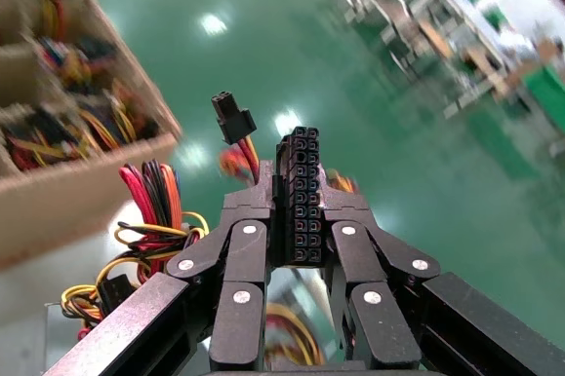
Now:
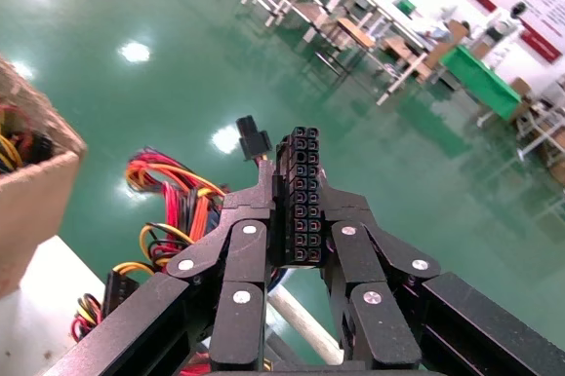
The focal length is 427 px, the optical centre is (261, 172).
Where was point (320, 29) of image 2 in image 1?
[399, 30]
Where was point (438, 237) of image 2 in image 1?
[481, 259]
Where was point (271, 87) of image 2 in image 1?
[340, 82]
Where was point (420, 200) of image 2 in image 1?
[470, 218]
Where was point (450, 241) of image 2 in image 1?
[493, 265]
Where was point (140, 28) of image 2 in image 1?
[225, 8]
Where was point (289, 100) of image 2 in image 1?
[355, 98]
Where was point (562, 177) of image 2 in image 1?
out of view
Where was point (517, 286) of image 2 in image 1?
[556, 325]
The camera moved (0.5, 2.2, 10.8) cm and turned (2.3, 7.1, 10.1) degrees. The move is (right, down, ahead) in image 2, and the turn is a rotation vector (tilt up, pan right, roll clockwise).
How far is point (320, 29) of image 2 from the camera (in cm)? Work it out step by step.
Match in image 1: (399, 30)
Lens distortion: small
Corrected for the turn = (399, 30) rotated by (-2.3, -7.1, -10.1) degrees = (317, 36)
Disparity in y = 36 - 29 = 7 px, too small to triangulate
Depth by eye ≈ 403.3 cm
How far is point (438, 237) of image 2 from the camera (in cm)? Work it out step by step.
Match in image 1: (481, 259)
Lens distortion: small
Corrected for the turn = (481, 259) rotated by (-2.3, -7.1, -10.1) degrees = (432, 238)
Disparity in x = 432 - 438 = -6 px, too small to triangulate
Depth by eye ≈ 309.5 cm
